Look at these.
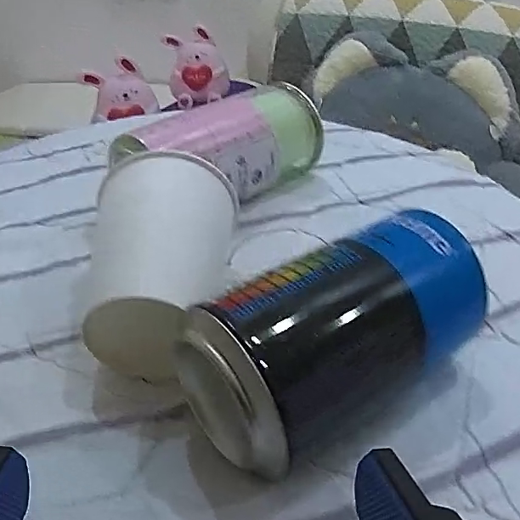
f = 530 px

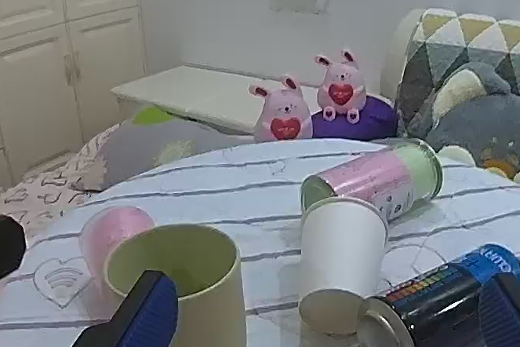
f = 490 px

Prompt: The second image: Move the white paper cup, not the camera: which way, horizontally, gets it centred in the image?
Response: left

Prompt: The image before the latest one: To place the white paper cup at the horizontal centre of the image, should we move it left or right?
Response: right

